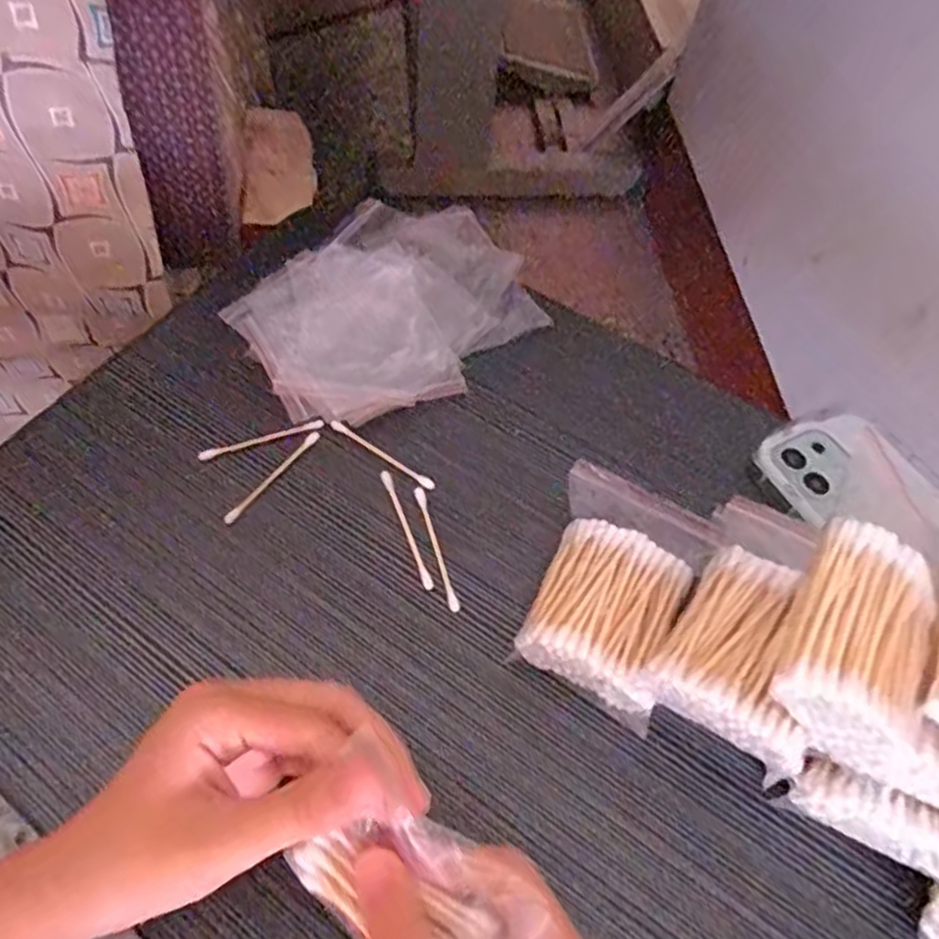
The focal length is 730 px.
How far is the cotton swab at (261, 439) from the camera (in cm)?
40.2
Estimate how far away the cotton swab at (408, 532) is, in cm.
37.5
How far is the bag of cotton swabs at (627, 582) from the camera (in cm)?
34.4
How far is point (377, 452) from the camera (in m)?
0.396
